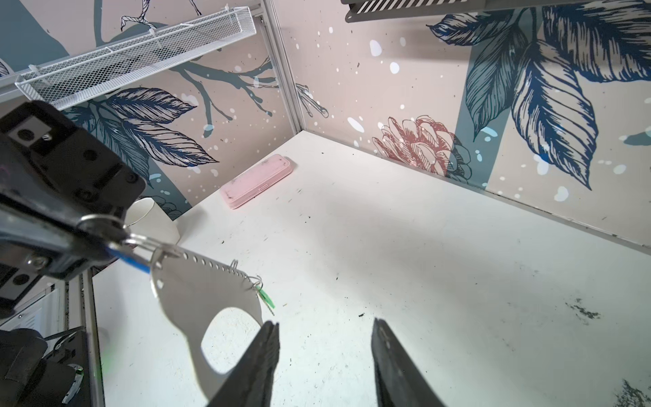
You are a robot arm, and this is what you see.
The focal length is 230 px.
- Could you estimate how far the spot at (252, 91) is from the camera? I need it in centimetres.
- 73.1 centimetres from the camera.
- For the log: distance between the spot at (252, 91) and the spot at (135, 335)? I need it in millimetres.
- That's roughly 652 millimetres.
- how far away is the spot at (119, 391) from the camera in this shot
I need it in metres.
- 0.371 metres or so.
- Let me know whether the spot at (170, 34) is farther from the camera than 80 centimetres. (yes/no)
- no
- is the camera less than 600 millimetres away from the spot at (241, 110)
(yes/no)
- no
